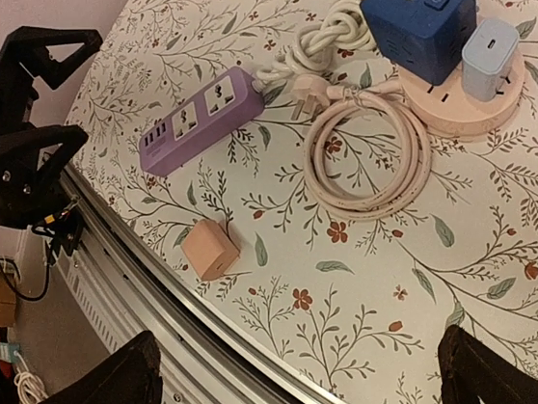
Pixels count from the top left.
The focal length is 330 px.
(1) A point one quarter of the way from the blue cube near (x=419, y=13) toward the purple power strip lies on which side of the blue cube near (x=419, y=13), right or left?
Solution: left
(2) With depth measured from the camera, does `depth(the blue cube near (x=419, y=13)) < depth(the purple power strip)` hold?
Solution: yes
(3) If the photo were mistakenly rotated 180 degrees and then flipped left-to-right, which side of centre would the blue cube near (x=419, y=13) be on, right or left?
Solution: right
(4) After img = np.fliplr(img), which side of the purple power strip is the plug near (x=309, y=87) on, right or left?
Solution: left
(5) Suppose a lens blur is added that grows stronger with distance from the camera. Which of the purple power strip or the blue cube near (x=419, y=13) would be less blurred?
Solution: the blue cube
